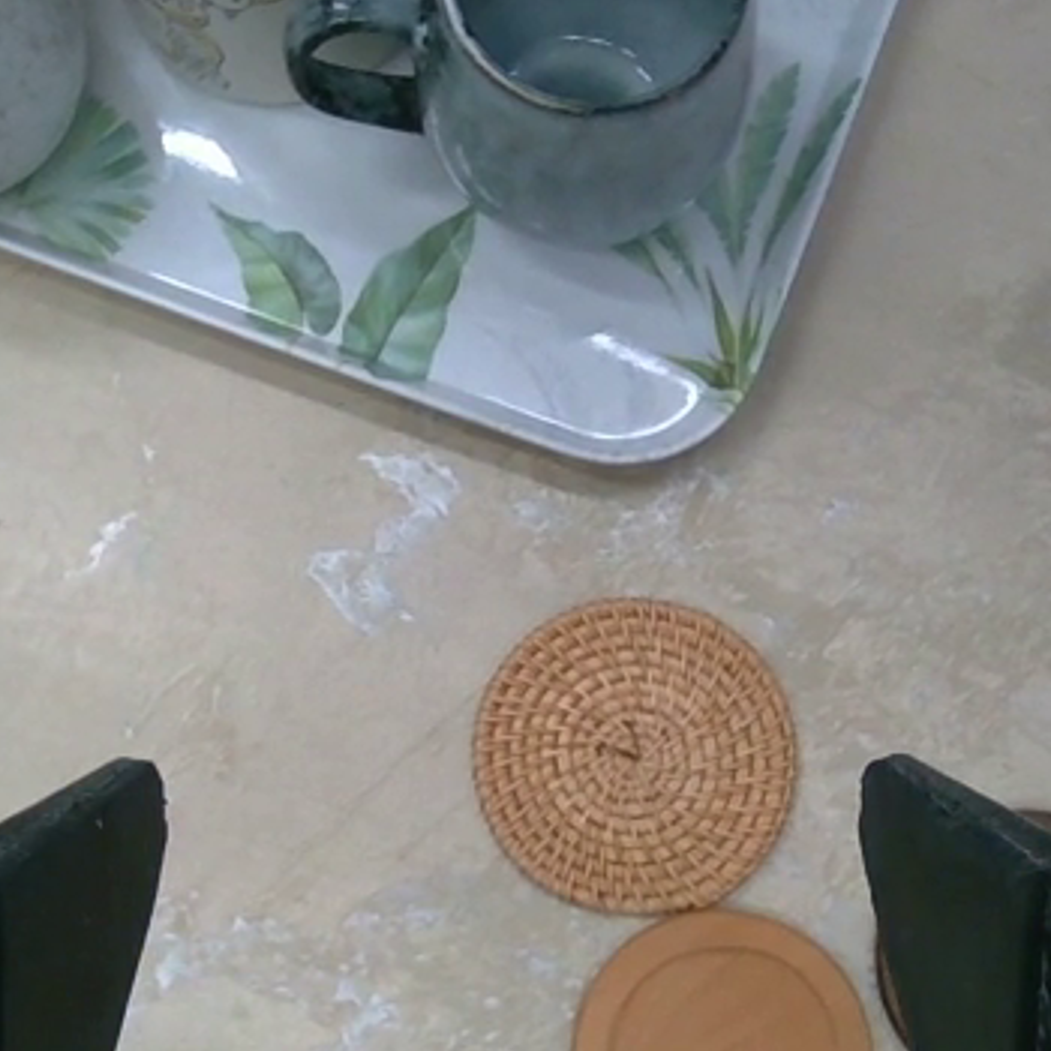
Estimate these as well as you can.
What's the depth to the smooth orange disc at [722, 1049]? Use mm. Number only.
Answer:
356
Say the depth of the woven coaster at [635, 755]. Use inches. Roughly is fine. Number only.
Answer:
14
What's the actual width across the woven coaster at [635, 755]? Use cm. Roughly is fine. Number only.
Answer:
10
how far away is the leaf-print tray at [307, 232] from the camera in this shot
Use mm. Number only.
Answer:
381
